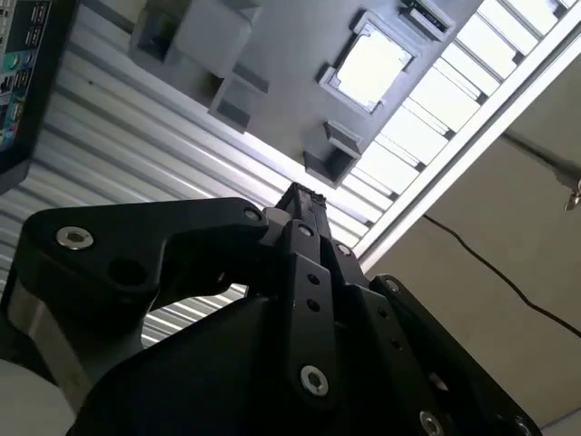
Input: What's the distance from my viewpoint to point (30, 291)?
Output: About 0.069 metres.
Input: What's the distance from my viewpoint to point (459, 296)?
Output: About 1.547 metres.
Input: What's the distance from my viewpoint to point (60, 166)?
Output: About 0.347 metres.
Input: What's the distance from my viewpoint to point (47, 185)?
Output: About 0.357 metres.
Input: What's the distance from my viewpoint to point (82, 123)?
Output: About 0.326 metres.
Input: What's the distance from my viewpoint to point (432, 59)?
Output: About 0.296 metres.
